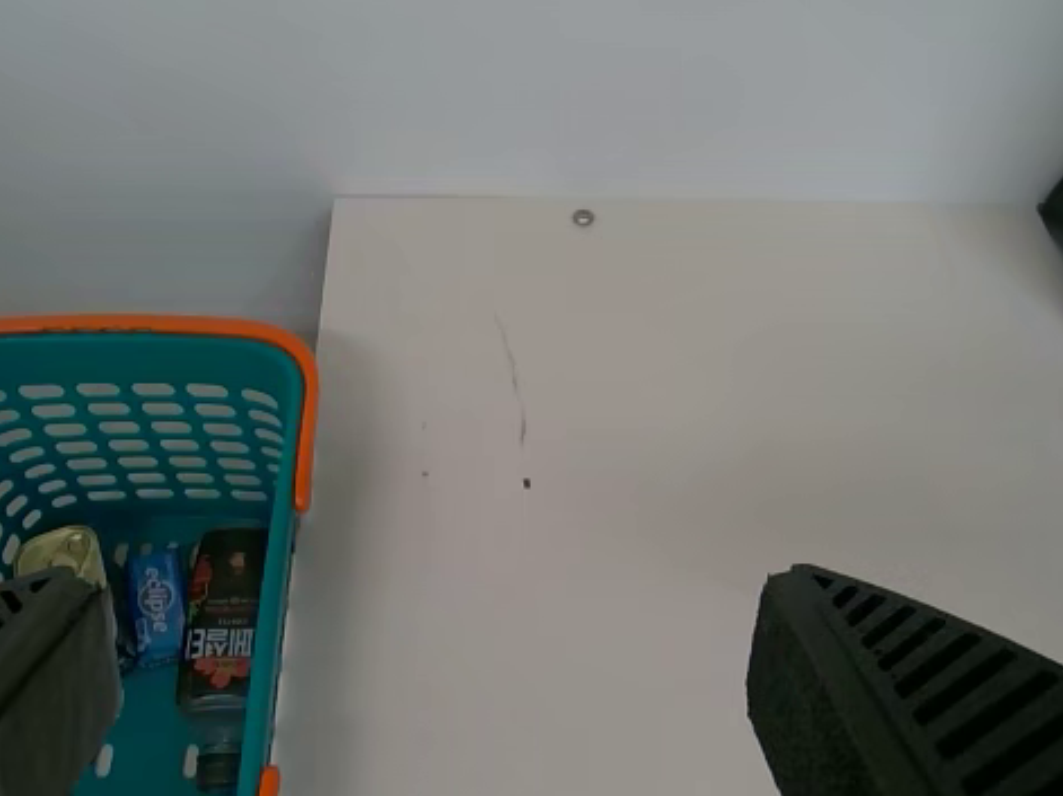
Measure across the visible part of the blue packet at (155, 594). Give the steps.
True size ≈ 7.8 cm
Endpoints: (151, 553), (162, 663)
Size in pixels = √((162 - 151)² + (663 - 553)²) = 111 px
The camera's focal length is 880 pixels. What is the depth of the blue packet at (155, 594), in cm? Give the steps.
Distance from the camera = focal length × true size / size in pixels = 880 × 7.8 / 111 = 61.8 cm
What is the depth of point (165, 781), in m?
0.557
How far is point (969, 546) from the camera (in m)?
0.486
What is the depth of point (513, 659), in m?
0.455
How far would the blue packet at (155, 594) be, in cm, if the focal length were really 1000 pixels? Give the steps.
Distance from the camera = focal length × true size / size in pixels = 1000 × 7.8 / 111 = 70.3 cm
